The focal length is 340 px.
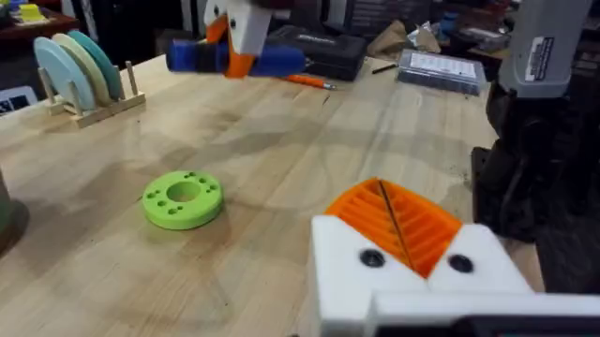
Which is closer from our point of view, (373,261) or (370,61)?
(373,261)

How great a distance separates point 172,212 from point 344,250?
295 millimetres

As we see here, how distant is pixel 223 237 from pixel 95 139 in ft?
0.907

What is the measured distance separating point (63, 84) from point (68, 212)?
9.49 inches

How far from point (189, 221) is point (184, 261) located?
4.4 cm

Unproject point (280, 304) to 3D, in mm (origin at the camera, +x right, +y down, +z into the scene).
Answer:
(-15, 121, 312)

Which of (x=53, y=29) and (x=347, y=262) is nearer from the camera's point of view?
(x=347, y=262)

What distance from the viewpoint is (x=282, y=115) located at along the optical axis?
61.6 centimetres

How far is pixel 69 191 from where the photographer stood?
1.332 ft

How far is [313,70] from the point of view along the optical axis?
0.784m

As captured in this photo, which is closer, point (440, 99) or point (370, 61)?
point (440, 99)

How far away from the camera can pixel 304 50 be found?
759 millimetres

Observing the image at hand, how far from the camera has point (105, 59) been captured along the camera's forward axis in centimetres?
52.0

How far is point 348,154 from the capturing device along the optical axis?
20.79 inches

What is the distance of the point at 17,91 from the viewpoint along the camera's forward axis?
1282 millimetres

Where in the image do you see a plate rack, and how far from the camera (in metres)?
(91, 118), 0.530 metres

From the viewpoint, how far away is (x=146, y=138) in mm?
515

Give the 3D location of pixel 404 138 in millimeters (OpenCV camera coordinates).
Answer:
(185, -59, 589)
